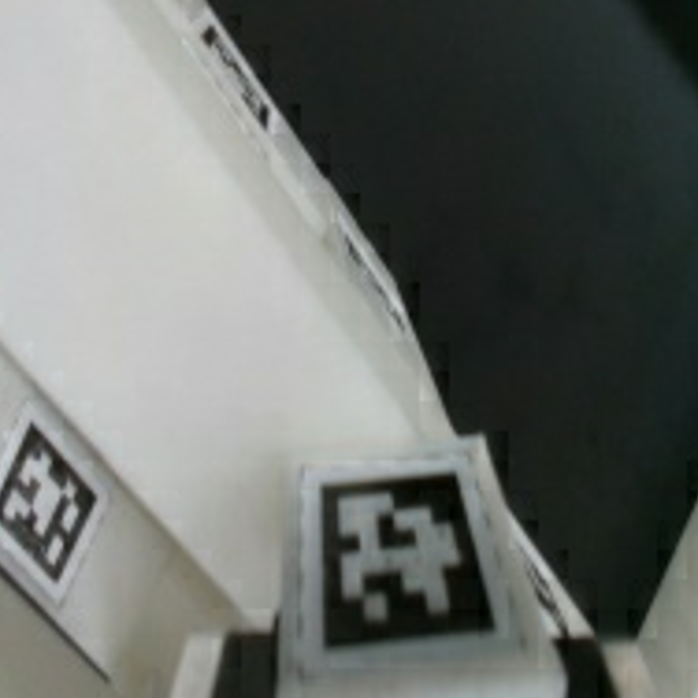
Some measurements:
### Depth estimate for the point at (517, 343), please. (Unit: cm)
19.7cm

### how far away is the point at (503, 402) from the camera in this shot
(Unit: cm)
20.1cm

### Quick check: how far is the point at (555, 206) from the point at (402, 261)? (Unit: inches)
2.0in

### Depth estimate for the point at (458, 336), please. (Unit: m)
0.195m

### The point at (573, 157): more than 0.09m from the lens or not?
yes

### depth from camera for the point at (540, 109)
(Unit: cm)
18.4cm

